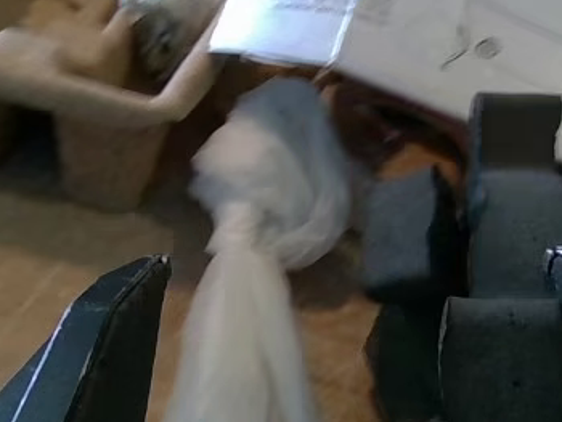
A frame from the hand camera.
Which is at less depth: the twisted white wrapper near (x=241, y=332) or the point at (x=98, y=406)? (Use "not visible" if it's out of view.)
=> I'd say the point at (x=98, y=406).
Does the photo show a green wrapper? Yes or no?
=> No.
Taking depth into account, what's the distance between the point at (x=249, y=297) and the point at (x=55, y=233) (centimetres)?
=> I'd say 7.6 centimetres.
